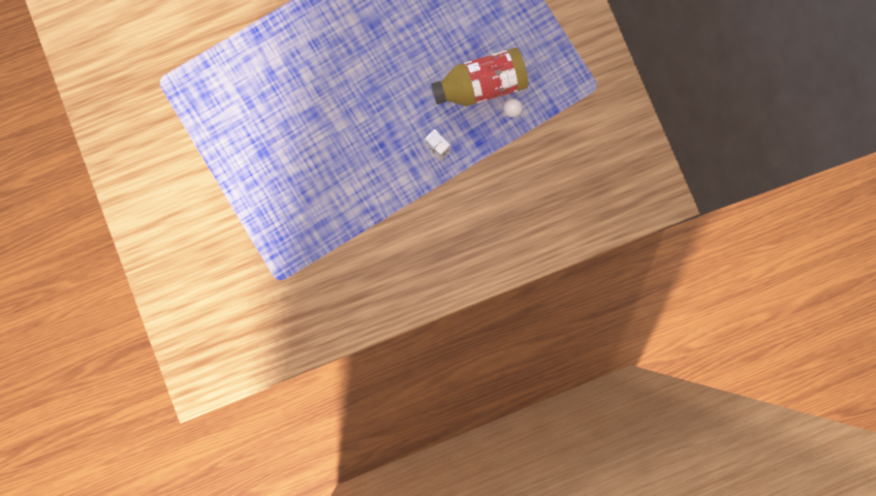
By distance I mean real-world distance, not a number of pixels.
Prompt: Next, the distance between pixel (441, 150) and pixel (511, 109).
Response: 11.8 centimeters

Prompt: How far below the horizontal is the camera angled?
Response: 85 deg

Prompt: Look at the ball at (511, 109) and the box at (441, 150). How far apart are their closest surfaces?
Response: 9.3 centimeters

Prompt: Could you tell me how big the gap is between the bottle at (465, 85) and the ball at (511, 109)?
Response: 0.7 centimeters

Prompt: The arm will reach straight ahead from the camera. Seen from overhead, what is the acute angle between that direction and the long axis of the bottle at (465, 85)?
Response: 73 deg

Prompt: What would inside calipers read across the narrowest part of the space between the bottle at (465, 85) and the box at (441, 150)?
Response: 3.9 centimeters

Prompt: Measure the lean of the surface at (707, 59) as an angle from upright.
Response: 0 deg

